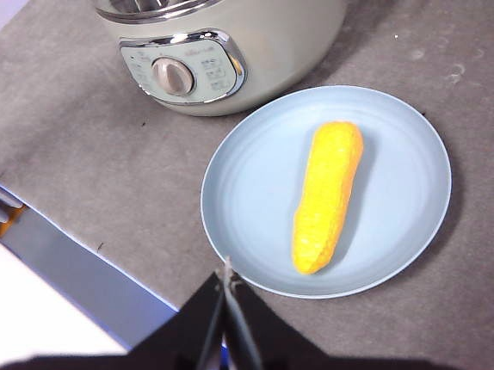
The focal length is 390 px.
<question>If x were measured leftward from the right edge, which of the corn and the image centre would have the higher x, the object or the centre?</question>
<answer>the centre</answer>
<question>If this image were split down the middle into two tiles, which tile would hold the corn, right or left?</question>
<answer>right</answer>
